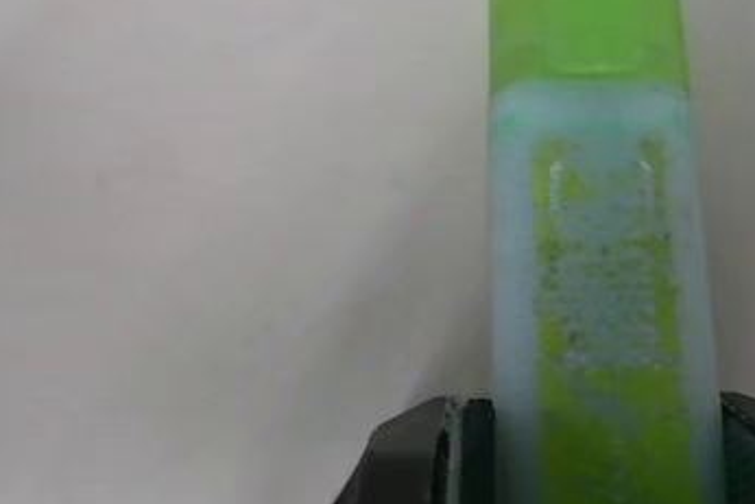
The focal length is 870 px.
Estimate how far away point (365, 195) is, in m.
0.114
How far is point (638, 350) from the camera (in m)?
0.085
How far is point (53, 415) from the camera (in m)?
0.105
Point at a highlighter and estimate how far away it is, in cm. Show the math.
Position in the image: (596, 337)
Opposite edges: (494, 335), (712, 329)
Apparent size = sqrt((712 - 494)^2 + (335 - 329)^2) = 218 px
Physical size ≈ 2.2 cm
Distance from the camera = focal length * physical size / apparent size = 870 * 2.2 / 218 = 8.8 cm
